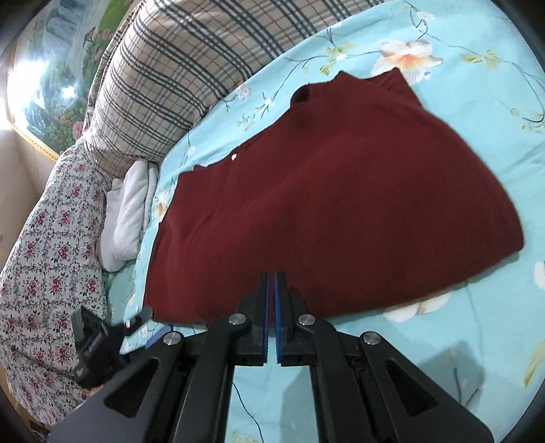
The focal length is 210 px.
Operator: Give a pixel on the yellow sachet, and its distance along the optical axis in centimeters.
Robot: I can't find the yellow sachet in this picture.
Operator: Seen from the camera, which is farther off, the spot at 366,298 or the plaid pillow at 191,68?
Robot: the plaid pillow at 191,68
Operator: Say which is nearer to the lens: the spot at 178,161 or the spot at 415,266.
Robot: I'd say the spot at 415,266.
